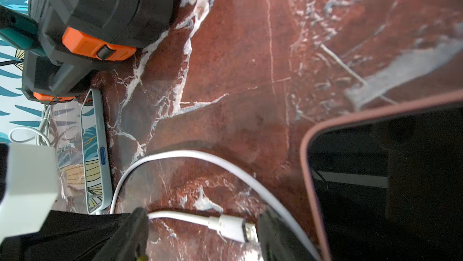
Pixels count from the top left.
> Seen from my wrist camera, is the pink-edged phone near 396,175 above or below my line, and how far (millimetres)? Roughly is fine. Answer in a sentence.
Jog 42 millimetres up.
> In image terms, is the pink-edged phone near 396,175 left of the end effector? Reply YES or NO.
NO.
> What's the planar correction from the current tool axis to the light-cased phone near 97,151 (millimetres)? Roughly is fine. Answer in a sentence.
Shift 138 millimetres left and 75 millimetres down.
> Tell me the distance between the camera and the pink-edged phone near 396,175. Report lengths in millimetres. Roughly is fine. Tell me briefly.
Around 61 millimetres.
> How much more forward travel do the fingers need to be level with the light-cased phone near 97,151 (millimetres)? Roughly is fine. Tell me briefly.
Estimated 139 millimetres.
